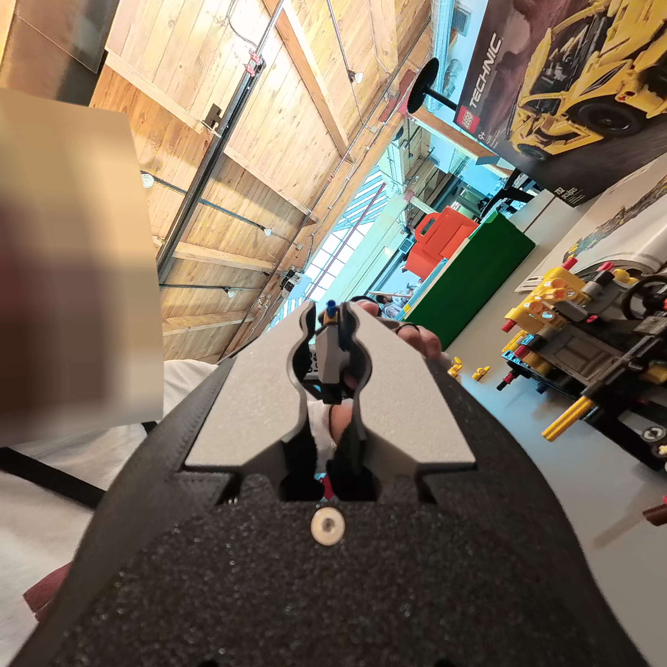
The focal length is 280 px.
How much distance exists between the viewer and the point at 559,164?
422mm

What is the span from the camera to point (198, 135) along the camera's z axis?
2.787 m

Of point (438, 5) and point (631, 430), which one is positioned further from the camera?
point (438, 5)

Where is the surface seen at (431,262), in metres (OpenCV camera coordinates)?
(0.506, -0.368, 1.442)

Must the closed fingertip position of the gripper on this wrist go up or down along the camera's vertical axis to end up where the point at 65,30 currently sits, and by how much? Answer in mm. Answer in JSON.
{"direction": "up", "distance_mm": 1267}

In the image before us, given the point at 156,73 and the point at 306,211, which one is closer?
the point at 156,73

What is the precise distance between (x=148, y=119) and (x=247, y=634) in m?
3.347

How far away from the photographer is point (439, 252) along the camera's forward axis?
141.1 cm

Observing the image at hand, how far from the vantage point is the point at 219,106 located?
108.32 inches

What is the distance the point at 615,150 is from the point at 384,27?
5026 millimetres

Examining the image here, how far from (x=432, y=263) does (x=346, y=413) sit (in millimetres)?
1264

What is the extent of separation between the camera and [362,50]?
152.62 inches

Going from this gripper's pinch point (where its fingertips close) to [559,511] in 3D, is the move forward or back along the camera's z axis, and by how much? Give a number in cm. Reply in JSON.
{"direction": "back", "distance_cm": 9.7}

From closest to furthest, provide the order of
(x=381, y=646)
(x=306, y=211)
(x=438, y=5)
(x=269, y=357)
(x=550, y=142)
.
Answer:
(x=381, y=646) → (x=269, y=357) → (x=550, y=142) → (x=438, y=5) → (x=306, y=211)

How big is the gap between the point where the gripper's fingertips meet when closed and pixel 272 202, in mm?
4831

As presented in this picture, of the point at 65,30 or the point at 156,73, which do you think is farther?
the point at 156,73

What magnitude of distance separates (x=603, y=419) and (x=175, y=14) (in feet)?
11.036

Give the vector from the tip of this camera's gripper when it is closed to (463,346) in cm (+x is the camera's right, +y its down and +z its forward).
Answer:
(22.6, 3.7, 33.0)

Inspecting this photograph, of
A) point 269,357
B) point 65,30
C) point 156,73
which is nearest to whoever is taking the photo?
point 269,357

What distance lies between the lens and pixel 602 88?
30.3 centimetres

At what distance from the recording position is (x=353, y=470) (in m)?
0.205

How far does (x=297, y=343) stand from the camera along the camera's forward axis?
0.102 meters

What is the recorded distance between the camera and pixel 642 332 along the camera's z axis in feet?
0.368

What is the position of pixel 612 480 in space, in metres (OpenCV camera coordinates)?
(0.127, 0.067, 0.127)

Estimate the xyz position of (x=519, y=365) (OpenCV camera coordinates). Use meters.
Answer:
(0.145, 0.025, 0.219)

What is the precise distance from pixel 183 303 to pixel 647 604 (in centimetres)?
490.1

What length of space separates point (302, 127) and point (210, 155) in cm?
194.1
